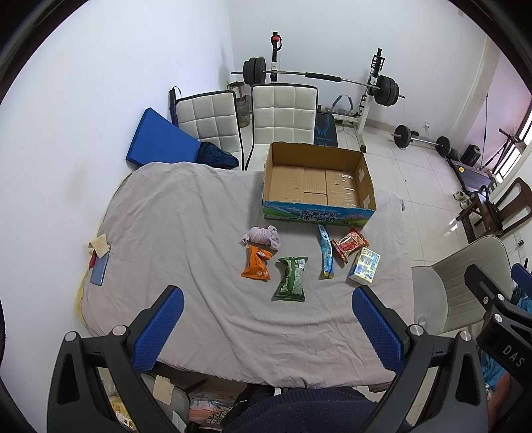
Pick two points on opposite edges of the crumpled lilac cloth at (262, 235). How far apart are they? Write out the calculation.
Physical size ≈ 9.3 cm
Edge pixels: (247, 233), (279, 239)
Size in pixels = √((279 − 247)² + (239 − 233)²) = 33 px
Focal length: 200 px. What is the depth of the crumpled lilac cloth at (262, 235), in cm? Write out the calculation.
Depth = focal length × physical size ÷ size in pixels = 200 × 9.3 ÷ 33 = 56.4 cm
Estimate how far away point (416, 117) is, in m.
1.781
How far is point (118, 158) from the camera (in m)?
0.676
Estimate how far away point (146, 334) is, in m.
0.073
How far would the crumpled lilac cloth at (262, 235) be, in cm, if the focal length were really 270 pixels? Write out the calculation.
Depth = focal length × physical size ÷ size in pixels = 270 × 9.3 ÷ 33 = 76.1 cm
